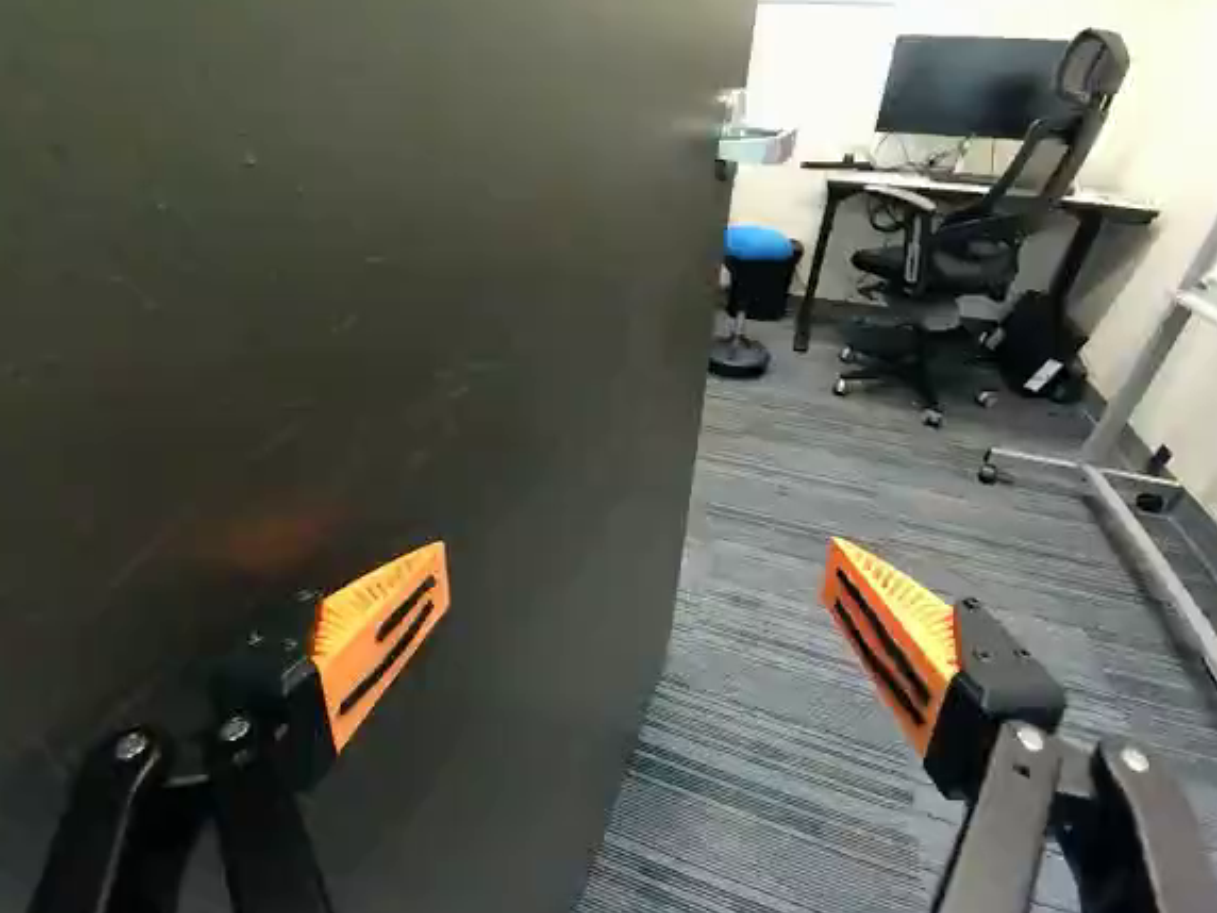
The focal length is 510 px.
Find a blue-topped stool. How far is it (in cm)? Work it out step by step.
Position in the image: (762, 256)
Edge pixels: (745, 377), (765, 229)
Span in pixels = √((765 − 745)² + (377 − 229)²) = 149 px
Actual span ≈ 62.3 cm
Depth = focal length × actual span ÷ span in pixels = 510 × 62.3 ÷ 149 = 213.2 cm
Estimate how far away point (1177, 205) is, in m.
1.80
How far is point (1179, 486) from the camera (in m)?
1.54
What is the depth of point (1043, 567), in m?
1.39
